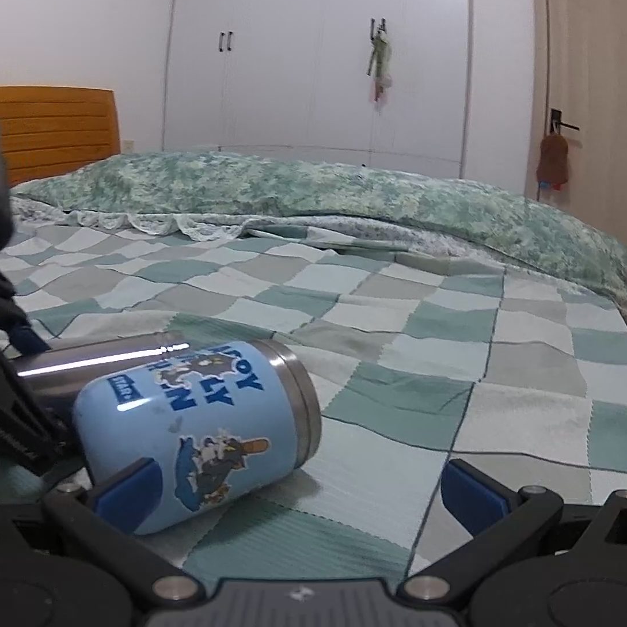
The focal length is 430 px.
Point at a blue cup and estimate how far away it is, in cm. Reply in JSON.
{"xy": [199, 424], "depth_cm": 18.4}
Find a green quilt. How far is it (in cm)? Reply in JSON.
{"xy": [331, 205], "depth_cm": 83.2}
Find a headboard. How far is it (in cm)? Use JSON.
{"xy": [57, 128], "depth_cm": 150.9}
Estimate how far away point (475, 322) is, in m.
0.47
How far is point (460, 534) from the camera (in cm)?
19.9
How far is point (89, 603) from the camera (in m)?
0.05
